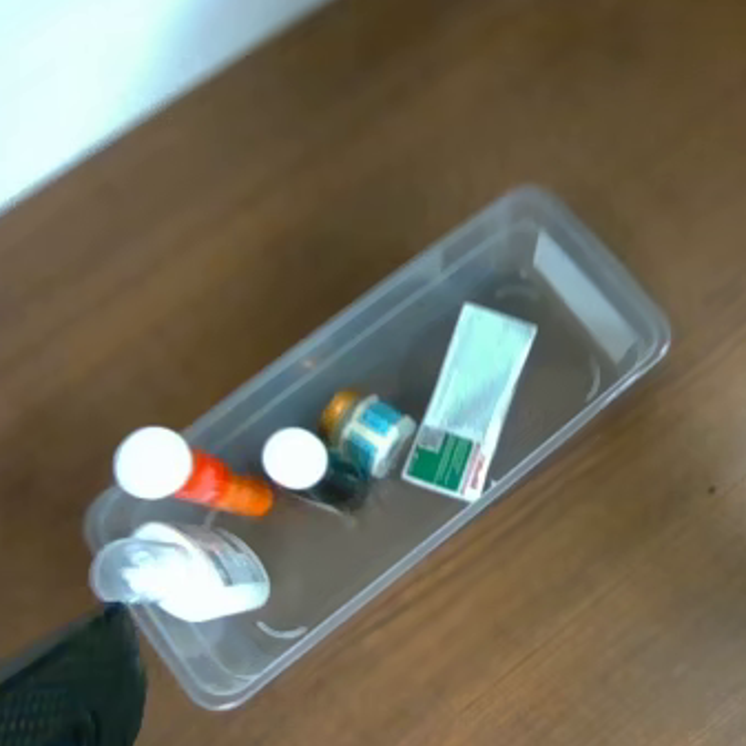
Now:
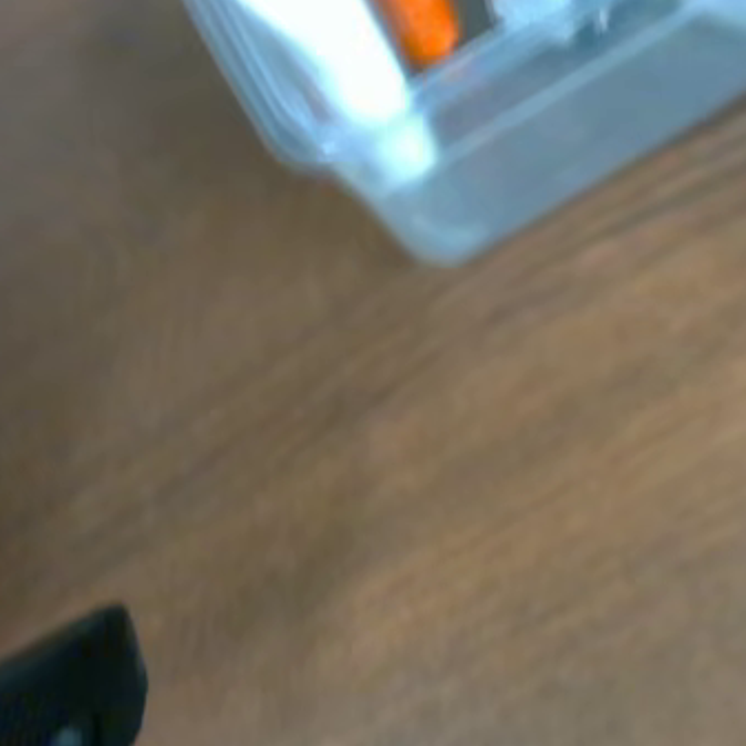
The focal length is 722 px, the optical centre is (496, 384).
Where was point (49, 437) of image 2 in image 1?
out of view
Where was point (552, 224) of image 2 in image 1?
[344, 621]
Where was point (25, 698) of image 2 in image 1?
on the gripper
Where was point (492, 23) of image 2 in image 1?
[291, 485]
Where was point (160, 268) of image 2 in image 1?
hidden
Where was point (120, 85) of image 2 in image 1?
[24, 529]
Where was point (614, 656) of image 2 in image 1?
out of view
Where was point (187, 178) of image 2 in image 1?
[92, 602]
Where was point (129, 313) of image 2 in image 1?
hidden
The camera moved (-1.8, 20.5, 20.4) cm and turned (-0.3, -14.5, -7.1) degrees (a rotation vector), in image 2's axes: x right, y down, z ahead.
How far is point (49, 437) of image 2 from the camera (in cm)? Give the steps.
Match in image 1: out of view, so can't triangulate
Depth ≈ 29.6 cm
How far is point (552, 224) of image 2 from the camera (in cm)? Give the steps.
Match in image 1: (344, 621)
Lens distortion: small
Without the rotation = (344, 621) rotated by (0.3, 14.5, 7.1) degrees = (502, 602)
Disparity in y = 602 − 224 = 378 px
Pixels from centre = 602 − 384 = 218 px
Depth = (focal length × move down − pixels from centre × move ahead) / disparity = (722 × 20.5 − 218 × 20.4) / 378 = (14801 − 4447.2) / 378 = 10353.8 / 378 = 27.4 cm
